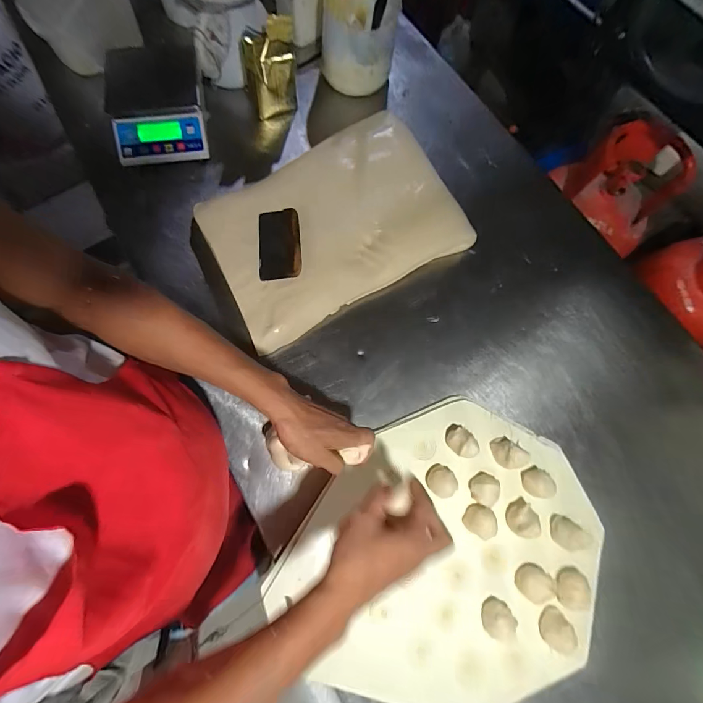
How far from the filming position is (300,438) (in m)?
0.426

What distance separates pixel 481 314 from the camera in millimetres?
725

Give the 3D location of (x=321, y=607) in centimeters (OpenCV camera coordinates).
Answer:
(-2.9, 23.5, 34.0)

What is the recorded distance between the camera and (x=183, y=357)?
398 millimetres

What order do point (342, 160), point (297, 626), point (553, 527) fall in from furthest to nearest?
1. point (342, 160)
2. point (553, 527)
3. point (297, 626)

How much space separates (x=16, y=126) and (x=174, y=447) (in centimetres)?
199.4

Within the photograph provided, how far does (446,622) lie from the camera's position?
55.0 centimetres

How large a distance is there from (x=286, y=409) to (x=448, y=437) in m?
0.312

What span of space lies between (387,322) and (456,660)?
1.696ft

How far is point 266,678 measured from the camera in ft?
1.004

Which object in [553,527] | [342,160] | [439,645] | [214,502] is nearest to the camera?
[214,502]

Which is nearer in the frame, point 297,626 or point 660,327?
point 297,626

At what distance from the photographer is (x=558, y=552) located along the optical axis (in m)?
0.589

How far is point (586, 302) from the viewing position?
2.424 ft

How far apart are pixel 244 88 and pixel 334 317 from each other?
602 mm

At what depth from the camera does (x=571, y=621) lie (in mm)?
562

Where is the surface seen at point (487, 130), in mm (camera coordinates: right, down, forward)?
(298, -495, 839)

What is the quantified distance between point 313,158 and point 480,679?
3.053 ft

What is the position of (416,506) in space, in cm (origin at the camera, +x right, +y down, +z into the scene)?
(7.1, 17.6, 43.0)

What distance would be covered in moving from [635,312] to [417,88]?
68.9cm

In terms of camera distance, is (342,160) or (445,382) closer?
(445,382)

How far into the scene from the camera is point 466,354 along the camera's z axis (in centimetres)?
69.7
